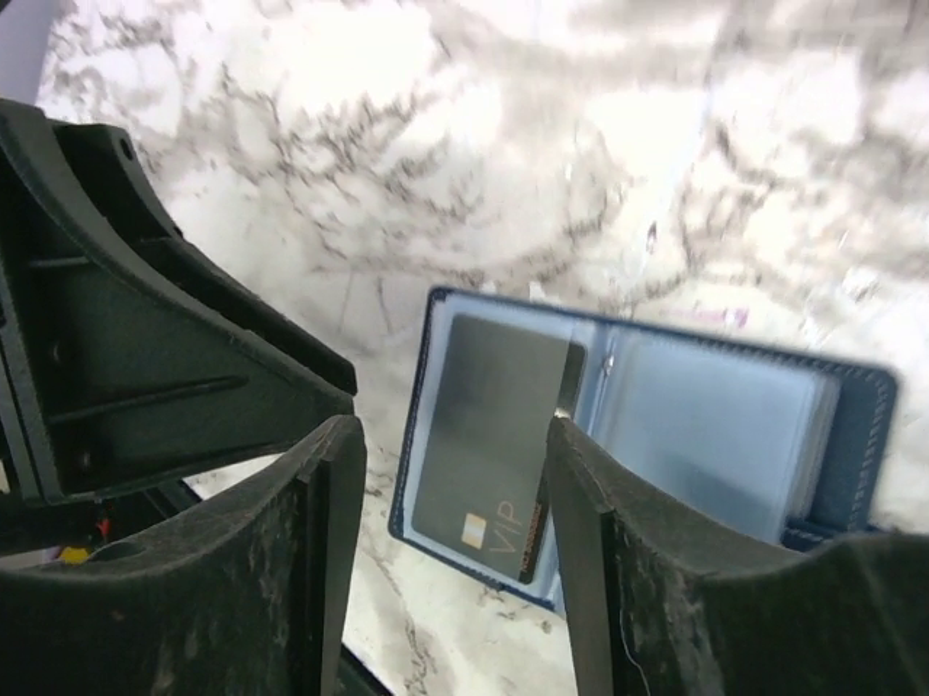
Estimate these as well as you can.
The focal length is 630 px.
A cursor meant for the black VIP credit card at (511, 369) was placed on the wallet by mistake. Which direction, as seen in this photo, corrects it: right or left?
left

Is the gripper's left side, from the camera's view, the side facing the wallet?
no

